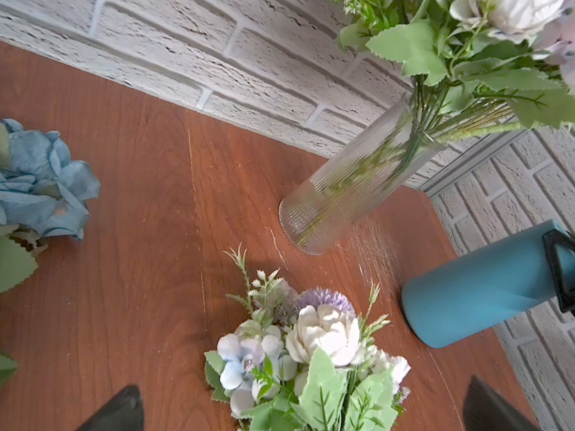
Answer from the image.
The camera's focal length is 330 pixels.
[request] Sanity check: how long is the teal cylindrical vase located at (495,281) really?
[reply] 18.3 cm.
[request] Tell me how far into the scene the teal cylindrical vase located at (495,281) sits, measured from the camera.
[reply] 39.5 cm.
